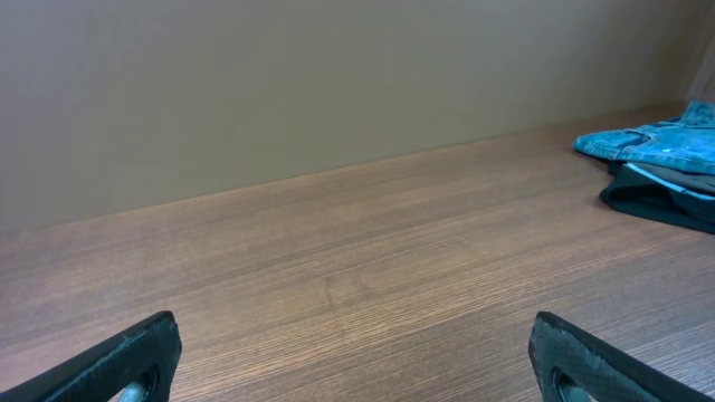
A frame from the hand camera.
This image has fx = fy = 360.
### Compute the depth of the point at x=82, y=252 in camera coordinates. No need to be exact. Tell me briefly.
I'd estimate 47 cm.

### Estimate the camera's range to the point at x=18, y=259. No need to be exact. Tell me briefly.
Its depth is about 46 cm.

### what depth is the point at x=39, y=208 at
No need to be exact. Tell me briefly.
The depth is 52 cm.

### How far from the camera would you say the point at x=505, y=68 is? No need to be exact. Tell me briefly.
I'd say 67 cm.

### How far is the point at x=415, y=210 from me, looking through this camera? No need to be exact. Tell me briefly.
It's 50 cm away.

